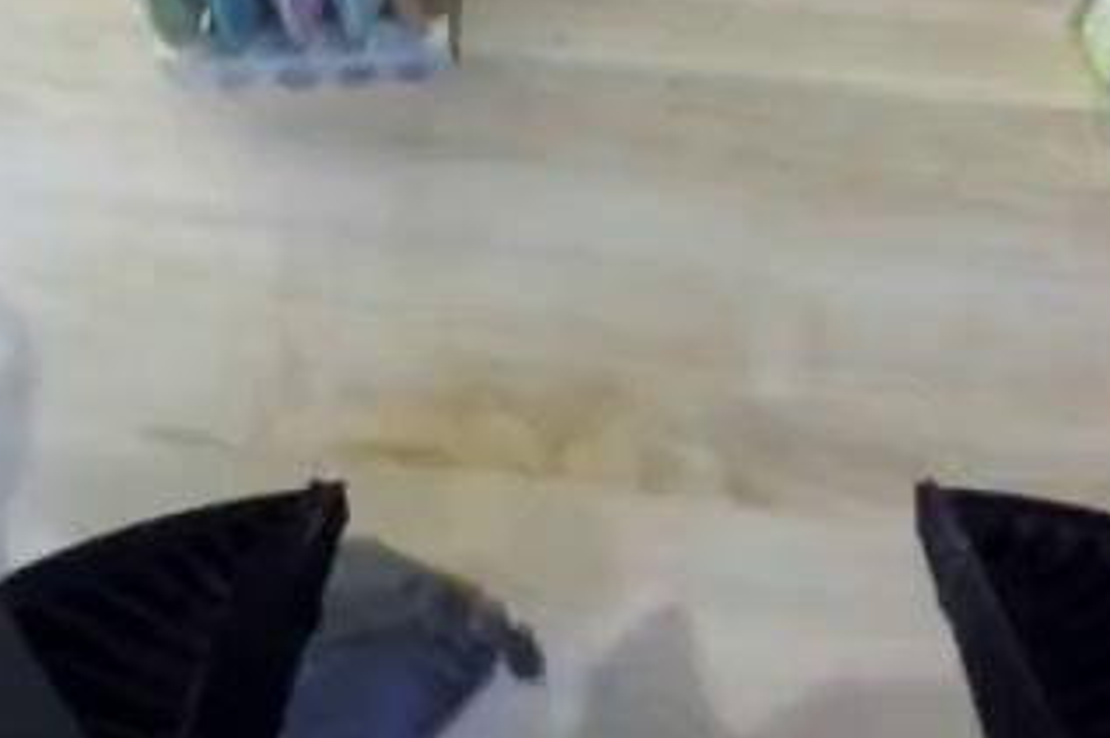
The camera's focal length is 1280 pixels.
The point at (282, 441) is zero centimetres above the table.
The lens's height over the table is forty-eight centimetres.
